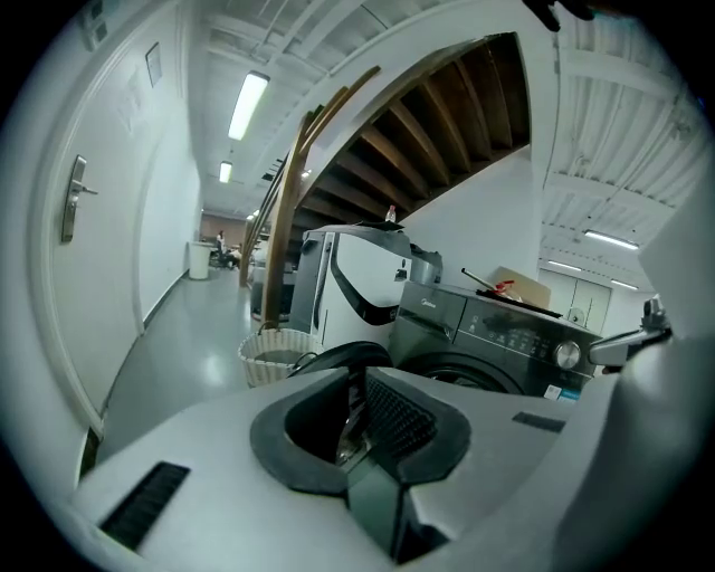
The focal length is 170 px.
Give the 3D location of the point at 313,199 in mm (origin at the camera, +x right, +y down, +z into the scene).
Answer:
(-437, -840, 1514)

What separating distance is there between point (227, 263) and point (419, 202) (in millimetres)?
5334

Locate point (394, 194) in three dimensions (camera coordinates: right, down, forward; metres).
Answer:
(0.396, -0.980, 1.677)

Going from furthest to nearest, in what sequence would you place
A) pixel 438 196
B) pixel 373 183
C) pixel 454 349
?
pixel 438 196, pixel 373 183, pixel 454 349

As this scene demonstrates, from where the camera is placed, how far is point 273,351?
895 millimetres

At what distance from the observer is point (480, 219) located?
145.9 centimetres

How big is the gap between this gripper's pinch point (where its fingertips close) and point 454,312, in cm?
39.7

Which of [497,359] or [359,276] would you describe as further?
[359,276]

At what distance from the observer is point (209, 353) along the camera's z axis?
104.4cm

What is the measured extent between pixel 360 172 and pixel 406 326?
53.54 inches

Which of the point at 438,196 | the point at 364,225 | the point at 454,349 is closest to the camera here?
the point at 454,349

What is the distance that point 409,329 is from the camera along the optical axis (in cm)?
51.9

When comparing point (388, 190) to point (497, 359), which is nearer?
point (497, 359)

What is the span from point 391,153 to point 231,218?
504.9 centimetres

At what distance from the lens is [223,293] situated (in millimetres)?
2406

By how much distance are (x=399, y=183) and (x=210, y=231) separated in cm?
511.7

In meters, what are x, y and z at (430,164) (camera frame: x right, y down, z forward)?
(0.686, -1.146, 1.330)

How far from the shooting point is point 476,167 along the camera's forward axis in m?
1.375

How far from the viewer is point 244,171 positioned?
9.615ft

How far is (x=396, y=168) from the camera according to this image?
1.312 m

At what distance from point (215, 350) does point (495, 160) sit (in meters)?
3.218

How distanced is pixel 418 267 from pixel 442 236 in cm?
69.1

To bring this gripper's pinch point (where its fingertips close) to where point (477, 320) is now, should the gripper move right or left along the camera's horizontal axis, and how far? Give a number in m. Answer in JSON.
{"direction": "right", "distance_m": 0.297}

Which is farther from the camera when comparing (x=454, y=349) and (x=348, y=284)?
(x=348, y=284)

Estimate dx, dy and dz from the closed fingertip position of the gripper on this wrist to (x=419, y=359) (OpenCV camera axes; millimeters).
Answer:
(181, 175, 370)

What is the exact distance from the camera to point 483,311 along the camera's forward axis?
0.368 meters

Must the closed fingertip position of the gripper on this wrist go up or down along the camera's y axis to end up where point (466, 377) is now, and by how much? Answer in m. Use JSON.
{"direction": "down", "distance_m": 0.200}
